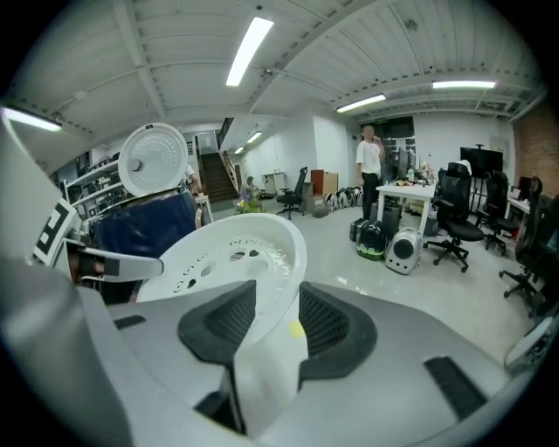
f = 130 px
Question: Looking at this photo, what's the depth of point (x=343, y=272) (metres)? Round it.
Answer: Depth: 1.19 m.

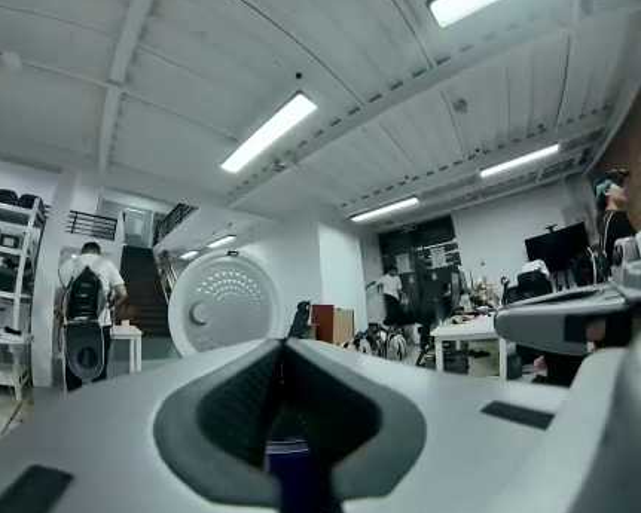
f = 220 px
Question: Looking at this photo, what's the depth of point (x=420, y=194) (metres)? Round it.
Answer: Depth: 4.19 m.

